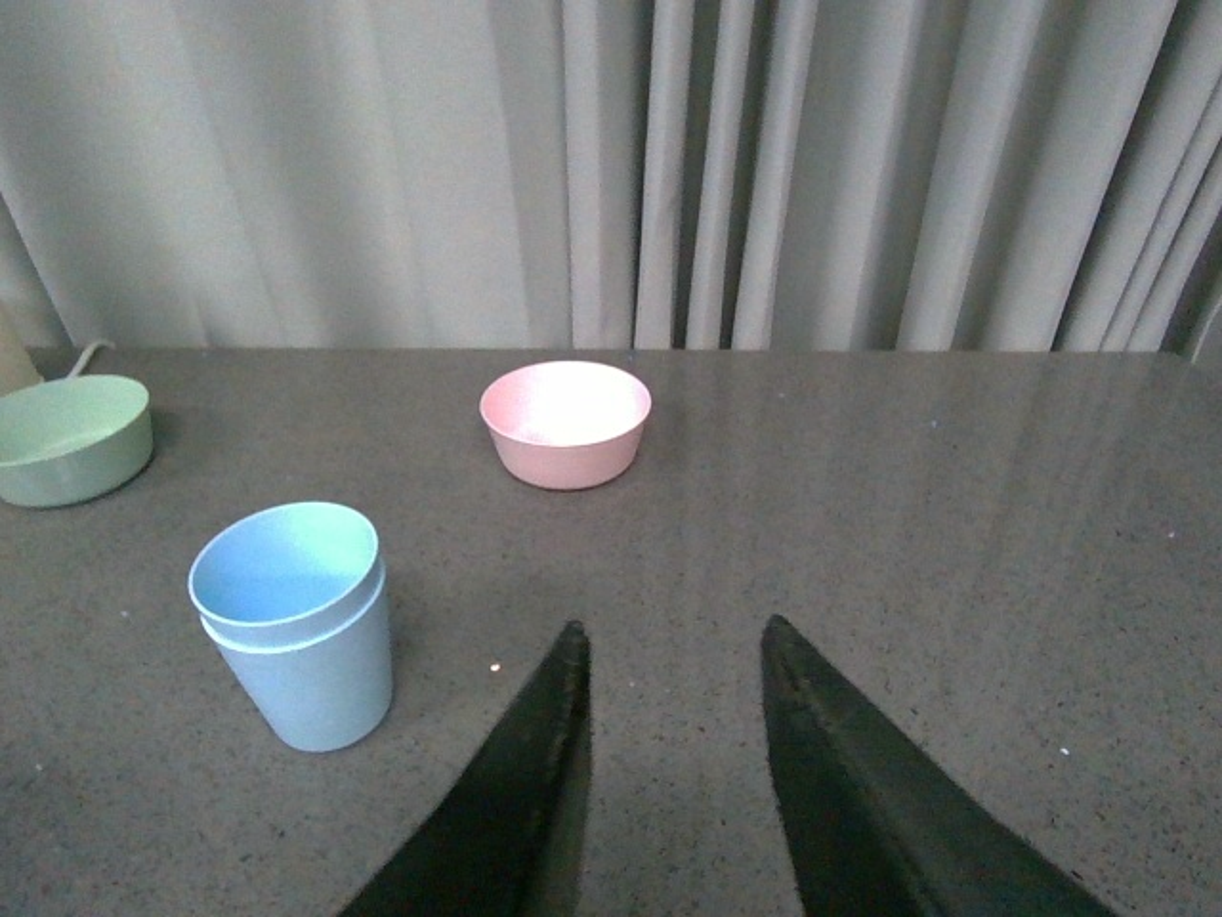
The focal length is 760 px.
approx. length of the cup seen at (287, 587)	11.1 cm
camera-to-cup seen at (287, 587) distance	35.7 cm
